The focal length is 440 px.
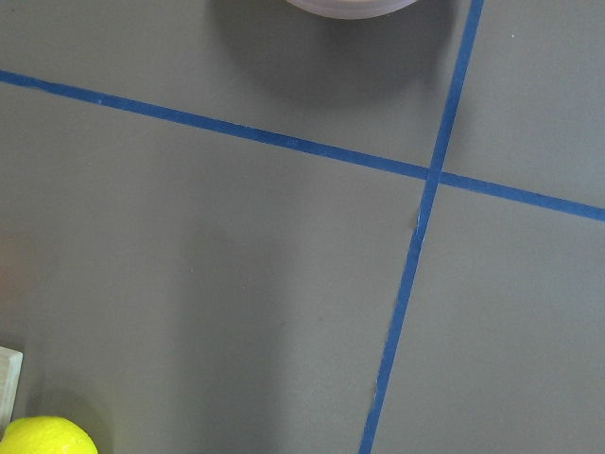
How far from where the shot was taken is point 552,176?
357 millimetres

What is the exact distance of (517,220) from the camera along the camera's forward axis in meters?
0.359

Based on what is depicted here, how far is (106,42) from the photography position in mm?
371

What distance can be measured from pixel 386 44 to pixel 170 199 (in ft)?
0.725

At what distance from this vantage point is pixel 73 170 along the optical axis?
0.375m

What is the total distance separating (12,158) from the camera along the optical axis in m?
0.377

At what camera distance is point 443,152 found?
36.0 cm

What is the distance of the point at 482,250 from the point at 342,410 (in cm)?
17.8

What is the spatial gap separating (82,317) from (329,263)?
0.716 feet

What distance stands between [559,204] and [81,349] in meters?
0.421

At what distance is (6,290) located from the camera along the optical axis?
14.98 inches

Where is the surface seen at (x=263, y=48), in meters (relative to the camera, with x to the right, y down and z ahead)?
(-0.034, -0.148, 0.365)

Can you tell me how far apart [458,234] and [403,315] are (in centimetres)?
8.2

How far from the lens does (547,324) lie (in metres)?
0.360

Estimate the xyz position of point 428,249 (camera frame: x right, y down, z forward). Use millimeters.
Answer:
(104, 20, 363)

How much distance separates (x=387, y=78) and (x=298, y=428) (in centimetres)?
30.4

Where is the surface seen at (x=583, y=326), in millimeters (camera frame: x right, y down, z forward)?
(231, 83, 359)

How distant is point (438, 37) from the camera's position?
358mm
